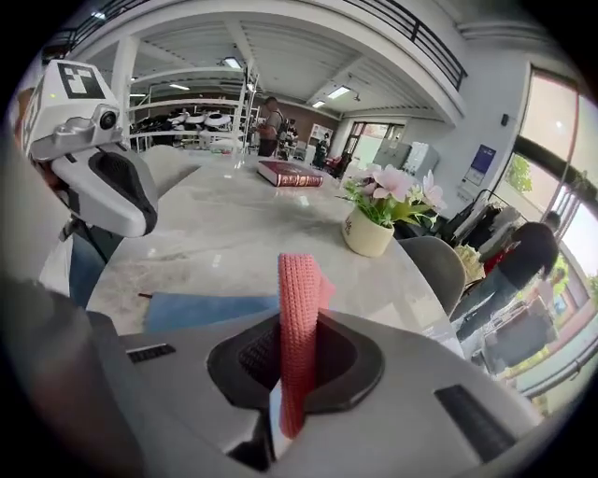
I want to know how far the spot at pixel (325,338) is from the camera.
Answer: Depth: 3.0 inches.
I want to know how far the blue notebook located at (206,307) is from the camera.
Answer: Depth: 5.2 inches.
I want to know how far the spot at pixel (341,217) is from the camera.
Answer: Depth: 16.6 inches.
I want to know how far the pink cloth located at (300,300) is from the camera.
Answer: Depth: 2.9 inches.
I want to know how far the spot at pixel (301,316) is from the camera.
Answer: Depth: 2.7 inches.
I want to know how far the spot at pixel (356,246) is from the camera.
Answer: Depth: 11.8 inches.
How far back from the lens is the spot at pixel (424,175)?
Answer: I'd say 80.5 inches.
